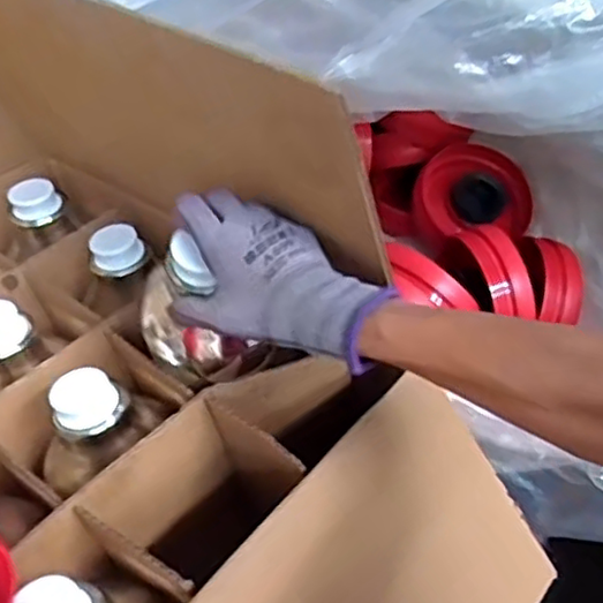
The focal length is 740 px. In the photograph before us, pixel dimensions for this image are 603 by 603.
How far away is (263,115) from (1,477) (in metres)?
0.346

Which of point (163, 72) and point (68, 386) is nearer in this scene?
point (163, 72)

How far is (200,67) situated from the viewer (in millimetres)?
468

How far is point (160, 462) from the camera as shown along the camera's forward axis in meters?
0.560

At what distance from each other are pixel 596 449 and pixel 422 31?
0.410 meters

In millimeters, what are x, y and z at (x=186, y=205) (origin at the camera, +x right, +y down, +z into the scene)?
(-74, -63, 508)

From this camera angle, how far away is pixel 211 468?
0.611m

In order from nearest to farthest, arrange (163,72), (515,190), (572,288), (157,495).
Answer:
(163,72) < (157,495) < (572,288) < (515,190)

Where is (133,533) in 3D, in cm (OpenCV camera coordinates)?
(-11.7, 16.6, 55.1)

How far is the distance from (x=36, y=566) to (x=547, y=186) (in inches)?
25.17

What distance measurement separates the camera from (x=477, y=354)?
40.6 centimetres

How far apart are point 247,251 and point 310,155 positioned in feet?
0.247

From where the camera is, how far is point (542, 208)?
818 mm

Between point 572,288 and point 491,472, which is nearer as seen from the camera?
point 491,472

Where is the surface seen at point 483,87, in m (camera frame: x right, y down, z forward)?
(0.152, -0.178, 0.601)

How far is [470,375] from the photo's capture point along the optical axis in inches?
16.13

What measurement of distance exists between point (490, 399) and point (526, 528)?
250 millimetres

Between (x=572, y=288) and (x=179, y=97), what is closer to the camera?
(x=179, y=97)

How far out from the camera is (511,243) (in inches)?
26.10

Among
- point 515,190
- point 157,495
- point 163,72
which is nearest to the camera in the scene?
point 163,72

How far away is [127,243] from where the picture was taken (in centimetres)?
70.1

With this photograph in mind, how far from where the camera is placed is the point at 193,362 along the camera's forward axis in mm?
569

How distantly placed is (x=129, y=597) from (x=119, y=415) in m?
0.134
